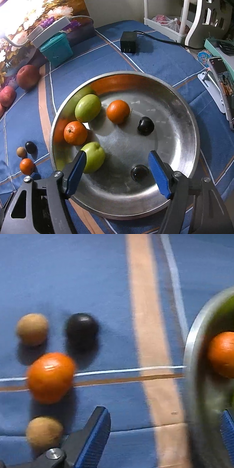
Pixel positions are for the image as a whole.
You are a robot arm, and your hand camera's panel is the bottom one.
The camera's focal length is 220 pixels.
**Tell me how far into the scene the plate at (x=195, y=333) sits, measured from the camera. Reply in plain English.**
The distance between the lens and the plate at (x=195, y=333) is 6.1 inches.

**The dark plum at (x=82, y=327) — depth? Reply in plain English.**
By my estimate, the dark plum at (x=82, y=327) is 6.3 inches from the camera.

**What distance separates the dark plum at (x=82, y=327) from the point at (x=183, y=284)? Reply in plain English.**
A string stretched from the dark plum at (x=82, y=327) to the point at (x=183, y=284) would measure 4.5 inches.

**does the point at (x=126, y=451) exceed 2.8 inches in distance from the camera**
Yep.

